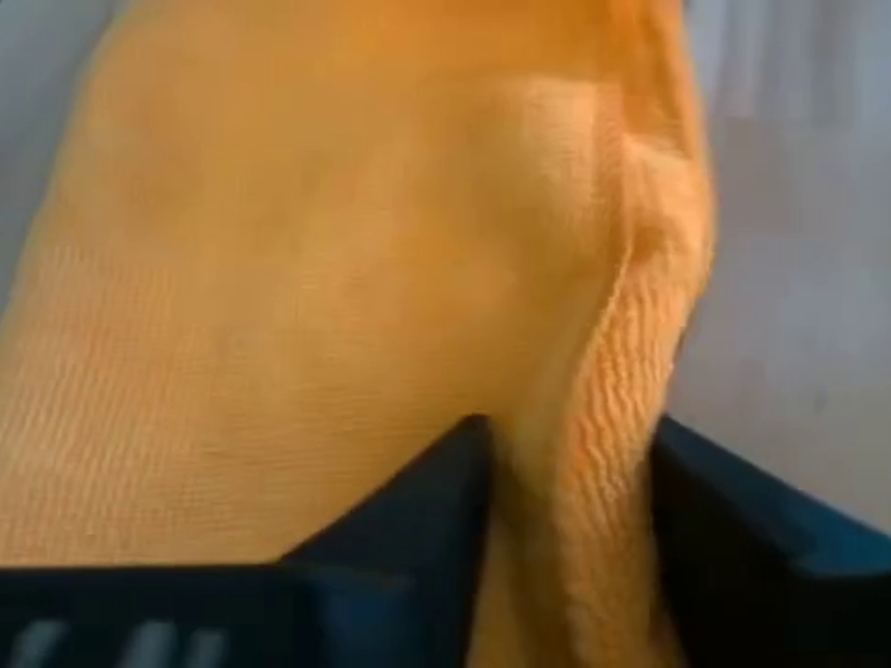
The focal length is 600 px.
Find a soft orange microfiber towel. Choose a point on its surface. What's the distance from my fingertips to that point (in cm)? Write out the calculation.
Where the fingertips would meet: at (563, 439), depth ≈ 10.9 cm
Soft orange microfiber towel: at (318, 281), depth ≈ 11.9 cm
Ahead = object depth − fingertip depth = 11.9 − 10.9 = 1.0 cm
Right of the fingertips ≈ -4.8 cm
Down from the fingertips ≈ -3.0 cm
Distance = √(ahead² + right² + down²) = √(1.0² + (-4.8)² + (-3.0)²) = 5.7 cm
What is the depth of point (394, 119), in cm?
13.1
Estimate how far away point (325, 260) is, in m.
0.121
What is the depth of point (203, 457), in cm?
10.9
